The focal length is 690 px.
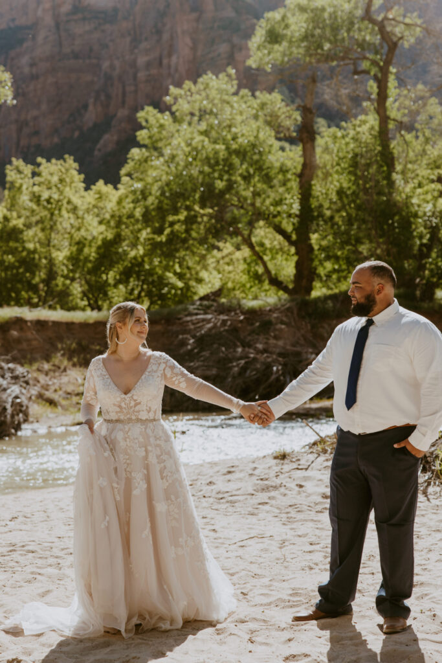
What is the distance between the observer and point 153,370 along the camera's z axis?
4.82 m

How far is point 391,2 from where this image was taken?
1145 inches

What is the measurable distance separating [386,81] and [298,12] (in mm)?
4873

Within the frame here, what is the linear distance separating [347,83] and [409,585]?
3158 cm

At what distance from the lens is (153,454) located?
15.4ft

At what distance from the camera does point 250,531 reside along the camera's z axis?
7.30 meters

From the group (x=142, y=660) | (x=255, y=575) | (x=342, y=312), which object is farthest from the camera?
(x=342, y=312)

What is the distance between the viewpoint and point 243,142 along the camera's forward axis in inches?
1138

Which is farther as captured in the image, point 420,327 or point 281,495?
point 281,495

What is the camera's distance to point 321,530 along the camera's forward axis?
713 cm

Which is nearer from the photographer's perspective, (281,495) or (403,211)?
(281,495)

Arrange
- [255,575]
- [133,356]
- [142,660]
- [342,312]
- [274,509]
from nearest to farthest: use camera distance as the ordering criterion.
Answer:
[142,660]
[133,356]
[255,575]
[274,509]
[342,312]

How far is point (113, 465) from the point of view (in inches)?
183

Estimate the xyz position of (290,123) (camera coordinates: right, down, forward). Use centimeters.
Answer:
(309, -929, 3095)

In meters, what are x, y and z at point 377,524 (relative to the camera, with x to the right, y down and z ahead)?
(0.95, 1.17, 4.20)

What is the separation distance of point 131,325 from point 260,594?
2.31 meters

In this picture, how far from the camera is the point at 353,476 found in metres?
4.24

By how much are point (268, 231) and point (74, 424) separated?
20.3 meters

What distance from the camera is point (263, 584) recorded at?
5.56 metres

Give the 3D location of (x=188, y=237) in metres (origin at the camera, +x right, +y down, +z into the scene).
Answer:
(-1.39, -4.03, 29.83)

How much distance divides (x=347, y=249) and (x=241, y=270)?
53.0ft

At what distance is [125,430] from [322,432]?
36.7 feet

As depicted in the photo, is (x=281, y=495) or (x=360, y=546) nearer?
(x=360, y=546)
